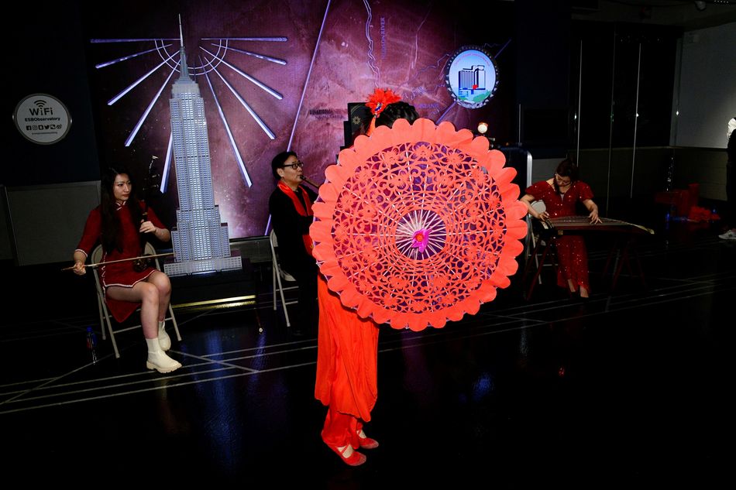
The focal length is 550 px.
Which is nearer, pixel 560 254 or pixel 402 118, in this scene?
pixel 402 118

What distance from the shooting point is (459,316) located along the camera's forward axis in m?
2.01

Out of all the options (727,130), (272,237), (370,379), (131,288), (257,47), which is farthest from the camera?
(727,130)

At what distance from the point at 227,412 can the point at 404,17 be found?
238 inches

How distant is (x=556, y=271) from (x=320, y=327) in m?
3.60

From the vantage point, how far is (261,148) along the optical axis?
6980 mm

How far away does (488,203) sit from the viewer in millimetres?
1979

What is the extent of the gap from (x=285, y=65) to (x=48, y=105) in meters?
2.75

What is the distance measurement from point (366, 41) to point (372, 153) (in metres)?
5.83

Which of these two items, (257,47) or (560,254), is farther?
(257,47)

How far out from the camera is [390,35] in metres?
7.34

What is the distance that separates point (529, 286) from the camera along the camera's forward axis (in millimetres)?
5324

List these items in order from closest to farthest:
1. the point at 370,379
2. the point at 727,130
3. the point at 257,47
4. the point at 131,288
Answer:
the point at 370,379, the point at 131,288, the point at 257,47, the point at 727,130

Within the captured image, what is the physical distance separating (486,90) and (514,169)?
633cm

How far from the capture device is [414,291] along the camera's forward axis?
198 centimetres

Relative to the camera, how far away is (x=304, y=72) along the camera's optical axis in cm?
702

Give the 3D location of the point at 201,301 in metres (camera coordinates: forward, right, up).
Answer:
(5.02, -1.53, -0.52)

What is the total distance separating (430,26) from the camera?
7543mm

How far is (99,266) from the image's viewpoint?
3.99 meters

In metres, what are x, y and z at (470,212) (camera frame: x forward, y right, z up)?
(1.96, 0.37, 0.12)

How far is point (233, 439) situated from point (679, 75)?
11.2 meters

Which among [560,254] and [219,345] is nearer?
[219,345]

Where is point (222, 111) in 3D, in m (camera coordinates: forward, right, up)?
(6.79, -1.81, 1.67)
